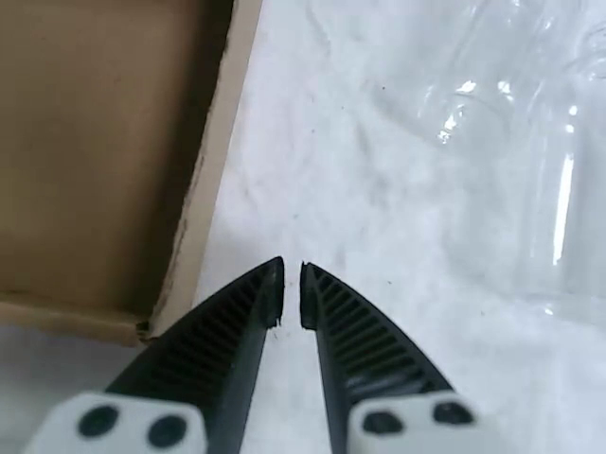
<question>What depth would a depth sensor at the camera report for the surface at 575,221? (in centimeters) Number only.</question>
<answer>17.3</answer>
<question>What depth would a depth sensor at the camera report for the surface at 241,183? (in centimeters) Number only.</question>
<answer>16.7</answer>
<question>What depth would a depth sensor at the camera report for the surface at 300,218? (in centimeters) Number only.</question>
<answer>16.5</answer>
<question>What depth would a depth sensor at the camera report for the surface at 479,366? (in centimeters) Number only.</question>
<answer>15.7</answer>
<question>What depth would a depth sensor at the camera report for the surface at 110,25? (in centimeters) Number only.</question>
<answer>17.8</answer>
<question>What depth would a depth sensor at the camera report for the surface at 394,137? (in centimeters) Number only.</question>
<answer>17.7</answer>
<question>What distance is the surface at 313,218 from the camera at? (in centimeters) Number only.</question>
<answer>16.6</answer>
